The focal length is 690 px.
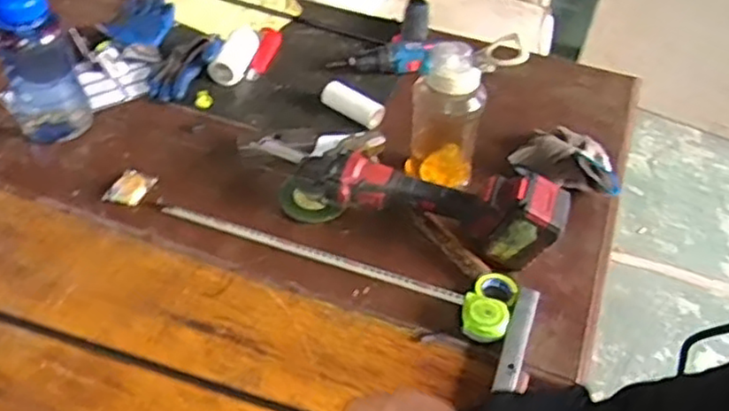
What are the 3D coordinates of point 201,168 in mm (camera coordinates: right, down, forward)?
(-252, -57, 1068)

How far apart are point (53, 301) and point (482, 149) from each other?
2.091 feet

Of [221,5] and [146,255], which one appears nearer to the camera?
[146,255]

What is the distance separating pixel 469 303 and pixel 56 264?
550 mm

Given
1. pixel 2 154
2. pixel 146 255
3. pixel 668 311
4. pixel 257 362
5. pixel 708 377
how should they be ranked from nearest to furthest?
pixel 708 377 < pixel 257 362 < pixel 146 255 < pixel 2 154 < pixel 668 311

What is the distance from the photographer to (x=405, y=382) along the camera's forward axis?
837 millimetres

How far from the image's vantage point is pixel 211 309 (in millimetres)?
900

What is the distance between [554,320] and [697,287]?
122.1 cm

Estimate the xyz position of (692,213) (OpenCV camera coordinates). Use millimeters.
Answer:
(996, 23, 2104)

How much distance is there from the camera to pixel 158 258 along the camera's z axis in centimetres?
94.0

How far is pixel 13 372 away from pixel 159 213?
284mm

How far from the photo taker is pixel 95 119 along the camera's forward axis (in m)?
1.121

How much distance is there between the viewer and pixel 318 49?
1.339 m

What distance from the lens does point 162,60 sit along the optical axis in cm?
124.5

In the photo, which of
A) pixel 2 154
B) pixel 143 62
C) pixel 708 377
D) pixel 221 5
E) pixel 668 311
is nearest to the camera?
pixel 708 377

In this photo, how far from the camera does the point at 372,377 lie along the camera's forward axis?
32.93 inches

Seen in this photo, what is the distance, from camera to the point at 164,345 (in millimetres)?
863

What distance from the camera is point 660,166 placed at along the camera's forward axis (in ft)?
7.111

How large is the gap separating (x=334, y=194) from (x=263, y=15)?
57.1cm

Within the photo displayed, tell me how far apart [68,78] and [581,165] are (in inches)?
31.23

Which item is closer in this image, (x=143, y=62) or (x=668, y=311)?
(x=143, y=62)

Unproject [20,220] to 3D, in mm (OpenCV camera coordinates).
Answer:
(-486, 21, 978)

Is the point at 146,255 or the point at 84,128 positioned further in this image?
the point at 84,128
